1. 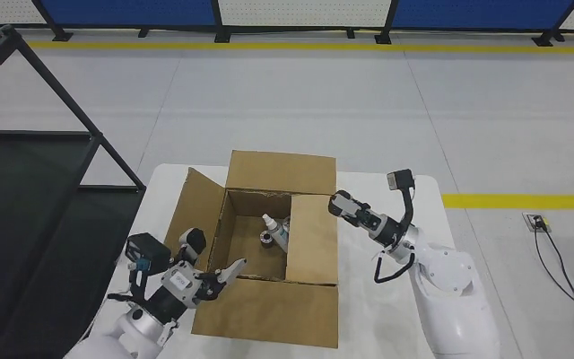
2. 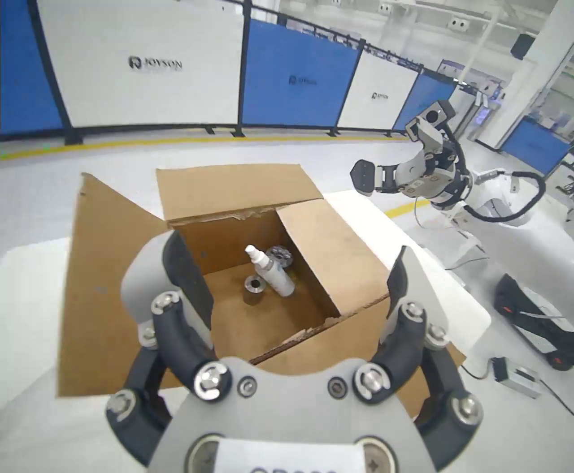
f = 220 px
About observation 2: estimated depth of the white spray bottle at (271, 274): 39.1 cm
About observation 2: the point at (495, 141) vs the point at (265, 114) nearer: the point at (265, 114)
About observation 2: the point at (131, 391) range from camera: 6.3 cm
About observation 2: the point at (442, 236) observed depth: 195.0 cm
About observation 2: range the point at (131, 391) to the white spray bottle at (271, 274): 33.0 cm
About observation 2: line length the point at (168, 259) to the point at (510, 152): 694.3 cm
